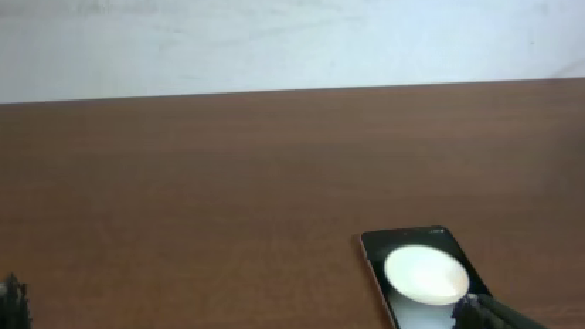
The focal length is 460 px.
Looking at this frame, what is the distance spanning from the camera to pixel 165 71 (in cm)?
59.5

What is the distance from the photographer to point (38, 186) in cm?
42.6

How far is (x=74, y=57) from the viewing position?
56.9 centimetres

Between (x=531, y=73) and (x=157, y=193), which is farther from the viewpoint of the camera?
(x=531, y=73)

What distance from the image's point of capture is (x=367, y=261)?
0.35m

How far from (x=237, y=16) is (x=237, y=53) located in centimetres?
4.8

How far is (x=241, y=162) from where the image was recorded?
0.47 meters

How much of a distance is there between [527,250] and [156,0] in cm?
47.1

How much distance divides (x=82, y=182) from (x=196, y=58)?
234mm

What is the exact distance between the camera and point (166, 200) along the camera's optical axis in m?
0.41

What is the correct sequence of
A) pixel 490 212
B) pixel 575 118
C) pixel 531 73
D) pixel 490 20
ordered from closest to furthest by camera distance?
1. pixel 490 212
2. pixel 575 118
3. pixel 490 20
4. pixel 531 73

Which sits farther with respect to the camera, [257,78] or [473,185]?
[257,78]

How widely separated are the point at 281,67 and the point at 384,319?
389mm

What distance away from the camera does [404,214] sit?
40.3 cm

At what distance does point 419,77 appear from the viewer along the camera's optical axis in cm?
64.3

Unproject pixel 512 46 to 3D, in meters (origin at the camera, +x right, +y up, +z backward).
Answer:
(0.291, 0.158, -0.636)

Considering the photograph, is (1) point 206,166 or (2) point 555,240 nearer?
(2) point 555,240

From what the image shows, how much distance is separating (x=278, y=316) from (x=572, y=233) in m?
0.25

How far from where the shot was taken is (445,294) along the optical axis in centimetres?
32.0

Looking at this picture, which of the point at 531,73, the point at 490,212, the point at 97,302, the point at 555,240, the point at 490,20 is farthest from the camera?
the point at 531,73

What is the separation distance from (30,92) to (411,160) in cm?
49.4

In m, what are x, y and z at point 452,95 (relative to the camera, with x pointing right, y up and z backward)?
(0.206, 0.090, -0.615)

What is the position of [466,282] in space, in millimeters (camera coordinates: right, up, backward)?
(119, -81, -330)
